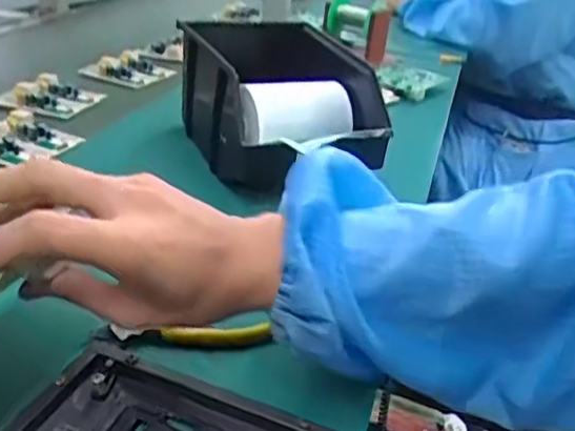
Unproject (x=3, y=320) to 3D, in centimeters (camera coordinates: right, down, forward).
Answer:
(-16.4, 6.1, 37.5)

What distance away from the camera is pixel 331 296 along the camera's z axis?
338 millimetres

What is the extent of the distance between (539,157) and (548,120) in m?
0.084

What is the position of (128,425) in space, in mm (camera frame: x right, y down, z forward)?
(-87, 115, 359)

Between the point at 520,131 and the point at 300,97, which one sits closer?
the point at 300,97

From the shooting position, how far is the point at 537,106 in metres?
1.240

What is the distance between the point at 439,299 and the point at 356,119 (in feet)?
1.024

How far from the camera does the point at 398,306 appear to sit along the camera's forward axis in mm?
365

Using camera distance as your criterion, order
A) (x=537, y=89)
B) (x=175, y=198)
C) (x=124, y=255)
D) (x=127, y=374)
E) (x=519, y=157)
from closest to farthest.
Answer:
(x=124, y=255), (x=175, y=198), (x=127, y=374), (x=537, y=89), (x=519, y=157)

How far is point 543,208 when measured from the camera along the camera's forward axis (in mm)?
368

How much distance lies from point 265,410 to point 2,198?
0.583ft

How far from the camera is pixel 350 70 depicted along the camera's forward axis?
2.086ft

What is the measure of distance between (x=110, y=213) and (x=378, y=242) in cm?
14.2

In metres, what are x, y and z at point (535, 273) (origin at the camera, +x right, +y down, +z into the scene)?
(0.130, 0.031, 0.355)

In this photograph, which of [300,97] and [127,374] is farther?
[300,97]

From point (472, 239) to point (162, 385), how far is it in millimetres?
191

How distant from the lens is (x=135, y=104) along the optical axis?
94.5 cm

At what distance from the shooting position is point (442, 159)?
123.0cm

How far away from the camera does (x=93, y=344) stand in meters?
0.387

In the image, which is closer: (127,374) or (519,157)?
(127,374)

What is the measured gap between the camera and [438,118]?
85.8cm

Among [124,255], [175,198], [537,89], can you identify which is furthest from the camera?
[537,89]

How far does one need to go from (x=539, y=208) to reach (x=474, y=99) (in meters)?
0.873
